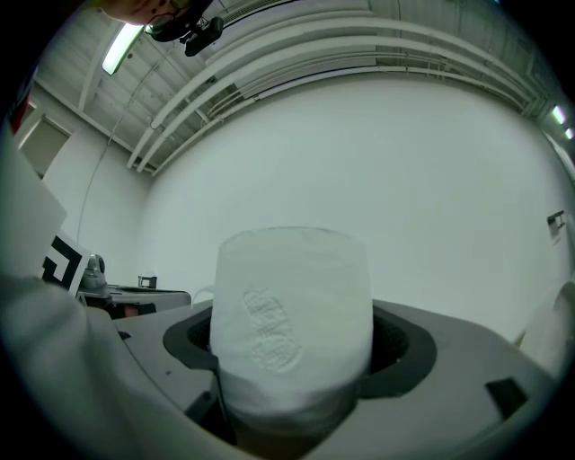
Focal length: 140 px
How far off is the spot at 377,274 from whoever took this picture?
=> 33.3 centimetres
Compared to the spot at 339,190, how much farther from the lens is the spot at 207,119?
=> 61.0 centimetres
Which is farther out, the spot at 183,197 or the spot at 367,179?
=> the spot at 183,197
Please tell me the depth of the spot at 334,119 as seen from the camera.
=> 59.6 centimetres
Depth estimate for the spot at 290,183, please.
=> 53.0 centimetres
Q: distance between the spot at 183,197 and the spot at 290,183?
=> 91.3 centimetres
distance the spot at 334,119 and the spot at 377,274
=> 76.9 centimetres
